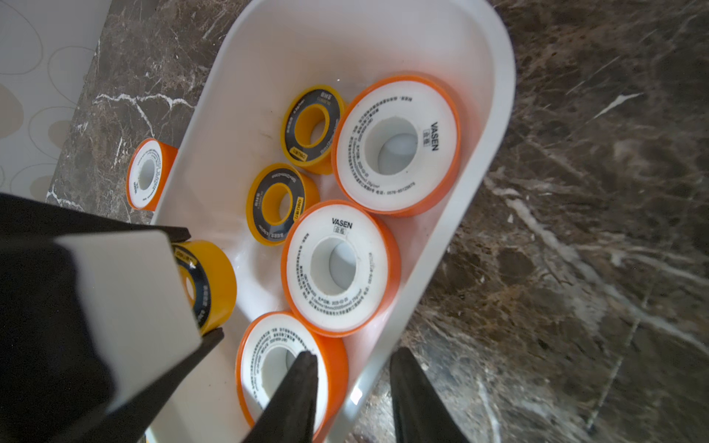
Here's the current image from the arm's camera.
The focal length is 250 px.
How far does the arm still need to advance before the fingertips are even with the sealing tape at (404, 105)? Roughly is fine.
About 8 cm along the axis.
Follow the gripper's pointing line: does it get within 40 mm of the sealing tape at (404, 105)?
No
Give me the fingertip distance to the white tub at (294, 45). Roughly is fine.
The white tub at (294, 45) is 17 cm away.
